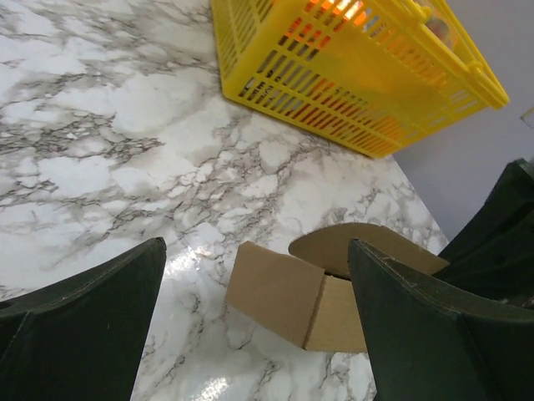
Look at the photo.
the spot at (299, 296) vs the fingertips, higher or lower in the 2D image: lower
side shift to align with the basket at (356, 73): 4.9 inches right
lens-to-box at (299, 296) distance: 8.4 inches
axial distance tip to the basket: 13.3 inches
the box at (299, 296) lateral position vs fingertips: 1.0 inches right
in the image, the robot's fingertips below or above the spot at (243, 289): above
